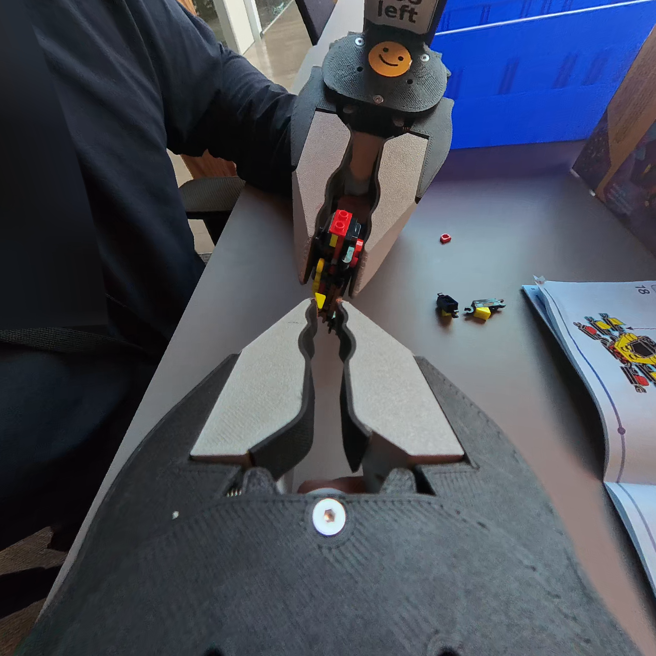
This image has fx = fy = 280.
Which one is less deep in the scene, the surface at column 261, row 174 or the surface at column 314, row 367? The surface at column 314, row 367.
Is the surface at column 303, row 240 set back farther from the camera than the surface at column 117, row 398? No.
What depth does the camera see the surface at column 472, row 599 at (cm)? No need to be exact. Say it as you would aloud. Four centimetres.
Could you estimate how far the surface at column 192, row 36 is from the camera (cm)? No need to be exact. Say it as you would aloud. Twenty-six centimetres.
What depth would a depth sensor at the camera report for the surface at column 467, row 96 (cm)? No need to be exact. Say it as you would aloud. Twenty-seven centimetres.
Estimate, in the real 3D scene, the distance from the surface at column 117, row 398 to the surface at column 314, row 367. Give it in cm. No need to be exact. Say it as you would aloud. Eighteen centimetres.
